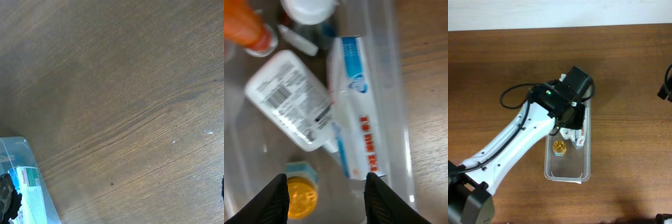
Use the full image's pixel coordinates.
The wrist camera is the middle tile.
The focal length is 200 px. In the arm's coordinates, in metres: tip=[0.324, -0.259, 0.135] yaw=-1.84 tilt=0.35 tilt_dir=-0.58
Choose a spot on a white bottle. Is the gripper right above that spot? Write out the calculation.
White bottle: pixel (294, 99)
Going straight down, the gripper lands at: (315, 132)
Offset right in the image ≈ -0.021 m
Offset up in the image ≈ 0.034 m
Image right, in the arm's axes = (cos(yaw), sin(yaw)) = (cos(-1.84), sin(-1.84)) = (-0.266, -0.964)
Image up, in the arm's axes = (-sin(yaw), cos(yaw)) = (0.964, -0.266)
Move = offset right × image right + offset up × image up = -0.021 × (-0.266, -0.964) + 0.034 × (0.964, -0.266) = (0.038, 0.011) m
Goal = tip + move = (0.324, -0.259) + (0.038, 0.011) = (0.362, -0.248) m
Length of the move = √(0.038² + 0.011²) = 0.040 m
Lined up (within 0.02 m)? 0.040 ≥ 0.02, so no
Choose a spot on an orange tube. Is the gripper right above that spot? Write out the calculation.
Orange tube: pixel (235, 18)
Going straight down, the gripper lands at: (315, 132)
Offset right in the image ≈ -0.046 m
Offset up in the image ≈ 0.082 m
Image right, in the arm's axes = (cos(yaw), sin(yaw)) = (cos(-1.84), sin(-1.84)) = (-0.266, -0.964)
Image up, in the arm's axes = (-sin(yaw), cos(yaw)) = (0.964, -0.266)
Move = offset right × image right + offset up × image up = -0.046 × (-0.266, -0.964) + 0.082 × (0.964, -0.266) = (0.091, 0.023) m
Goal = tip + move = (0.324, -0.259) + (0.091, 0.023) = (0.415, -0.236) m
Length of the move = √(0.091² + 0.023²) = 0.094 m
Lined up (within 0.02 m)? 0.094 ≥ 0.02, so no
